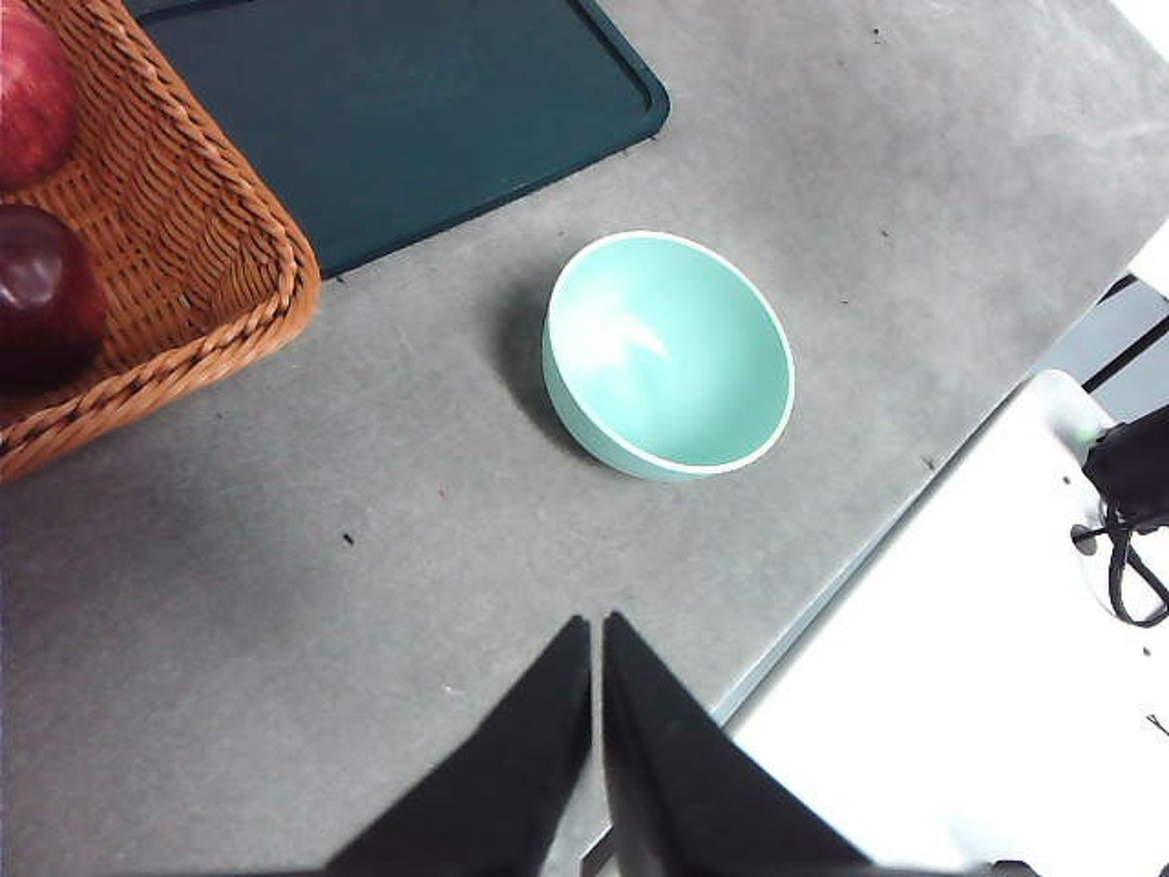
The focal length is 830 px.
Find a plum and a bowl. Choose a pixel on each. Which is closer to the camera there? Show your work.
Plum: at (46, 295), depth ≈ 27.1 cm
Bowl: at (667, 357), depth ≈ 43.2 cm
Depths: 27.1 < 43.2
Answer: plum
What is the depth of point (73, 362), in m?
0.292
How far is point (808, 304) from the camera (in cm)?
49.0
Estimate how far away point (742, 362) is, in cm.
40.8
